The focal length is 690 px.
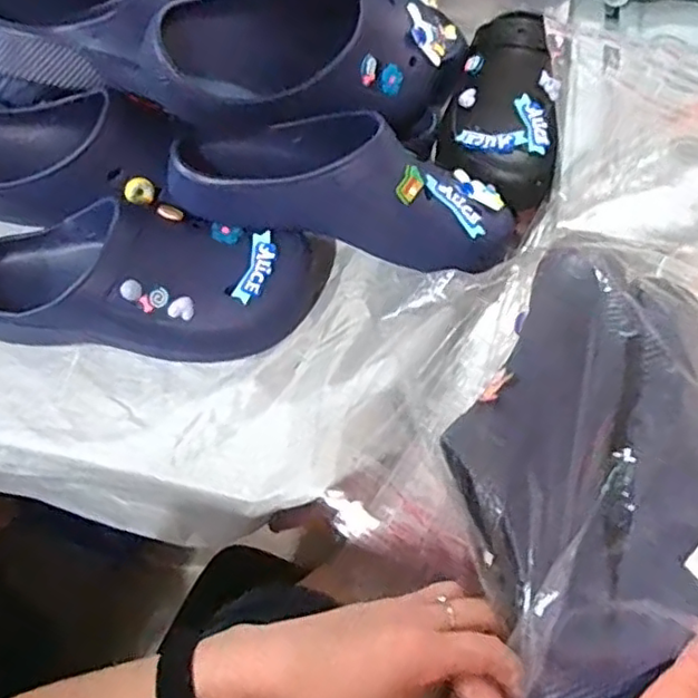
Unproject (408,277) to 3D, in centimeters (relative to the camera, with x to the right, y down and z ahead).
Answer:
(5.4, -6.5, 62.1)

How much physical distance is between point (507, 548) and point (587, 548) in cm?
5.1

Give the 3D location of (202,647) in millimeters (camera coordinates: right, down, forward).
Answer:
(-83, 169, 394)

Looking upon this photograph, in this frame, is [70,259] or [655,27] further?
[655,27]

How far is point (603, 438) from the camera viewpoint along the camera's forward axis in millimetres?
389

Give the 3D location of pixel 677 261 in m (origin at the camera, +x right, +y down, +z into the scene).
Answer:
(0.250, -0.067, 0.525)

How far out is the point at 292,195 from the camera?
0.549m

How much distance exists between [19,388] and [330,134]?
1.114ft

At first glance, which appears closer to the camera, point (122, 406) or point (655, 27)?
point (122, 406)

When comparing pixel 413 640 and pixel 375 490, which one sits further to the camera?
pixel 375 490

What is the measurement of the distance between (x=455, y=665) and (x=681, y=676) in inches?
4.38

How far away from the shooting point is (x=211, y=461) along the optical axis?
0.530 metres

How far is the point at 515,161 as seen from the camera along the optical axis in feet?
2.080

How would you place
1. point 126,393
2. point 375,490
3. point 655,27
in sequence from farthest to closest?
point 655,27
point 126,393
point 375,490

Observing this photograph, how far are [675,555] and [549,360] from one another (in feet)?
0.414

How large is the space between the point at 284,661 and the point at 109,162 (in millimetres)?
416

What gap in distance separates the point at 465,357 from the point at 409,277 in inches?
4.03

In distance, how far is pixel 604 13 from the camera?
0.742m

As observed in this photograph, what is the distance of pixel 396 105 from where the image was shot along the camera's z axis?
0.635 m

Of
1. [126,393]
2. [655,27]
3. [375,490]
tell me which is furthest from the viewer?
[655,27]

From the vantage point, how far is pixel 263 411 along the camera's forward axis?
21.42 inches

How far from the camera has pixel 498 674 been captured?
1.217ft

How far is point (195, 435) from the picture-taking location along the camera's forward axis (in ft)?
1.756
